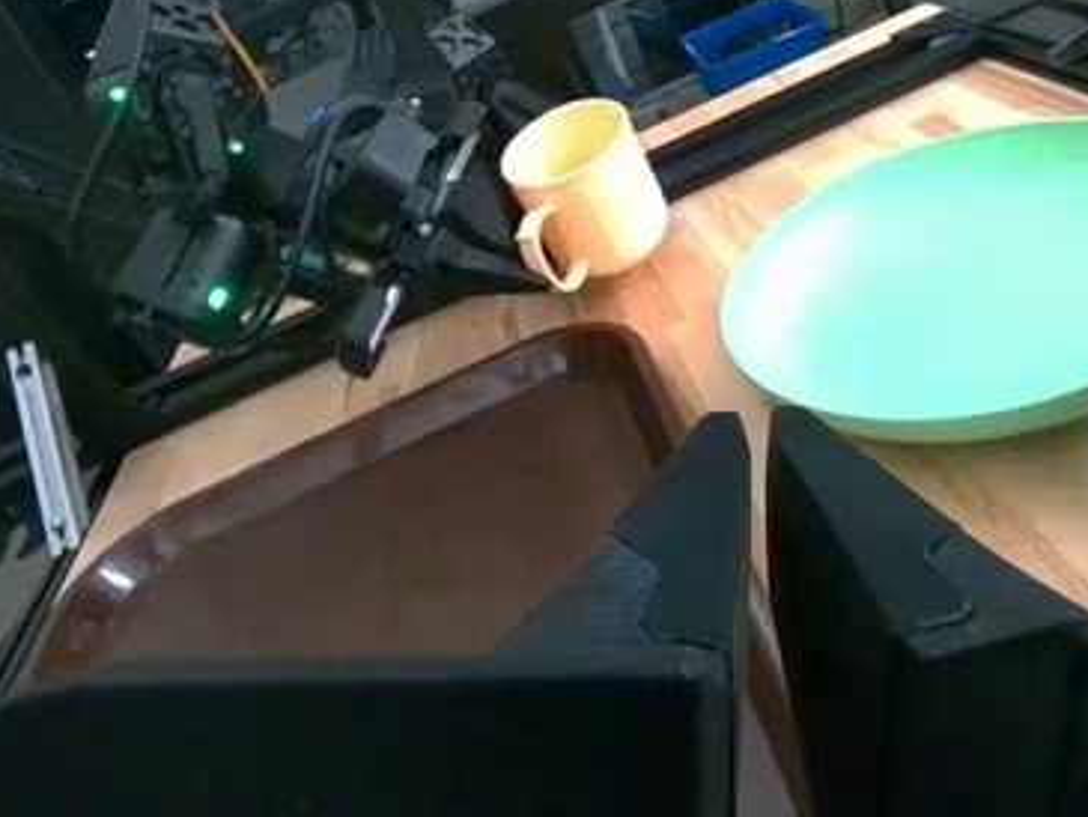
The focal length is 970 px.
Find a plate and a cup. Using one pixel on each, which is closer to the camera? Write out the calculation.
Plate: at (940, 296), depth ≈ 49.0 cm
Cup: at (609, 231), depth ≈ 61.5 cm
Comparison: 49.0 < 61.5
Closer: plate
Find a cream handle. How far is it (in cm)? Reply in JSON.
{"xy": [541, 210], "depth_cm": 60.5}
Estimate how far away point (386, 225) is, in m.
0.547
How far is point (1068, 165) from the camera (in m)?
0.516
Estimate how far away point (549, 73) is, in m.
1.027
